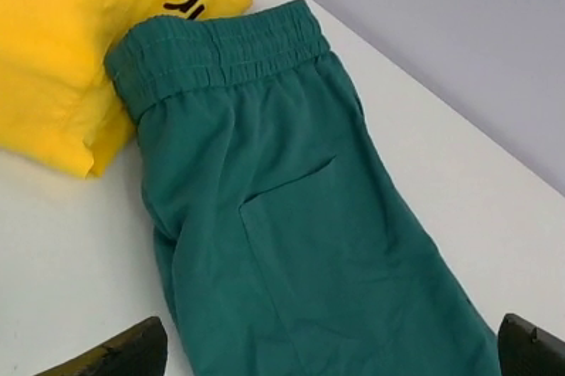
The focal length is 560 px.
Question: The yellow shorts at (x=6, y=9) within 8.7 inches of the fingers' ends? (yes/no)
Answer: No

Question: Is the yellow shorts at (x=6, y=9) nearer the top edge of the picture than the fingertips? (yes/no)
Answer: Yes

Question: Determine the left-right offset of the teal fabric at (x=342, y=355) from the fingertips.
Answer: 0.3 inches right

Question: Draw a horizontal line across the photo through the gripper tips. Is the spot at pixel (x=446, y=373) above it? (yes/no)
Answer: No

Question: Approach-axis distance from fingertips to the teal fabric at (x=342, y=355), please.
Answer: 5.6 inches

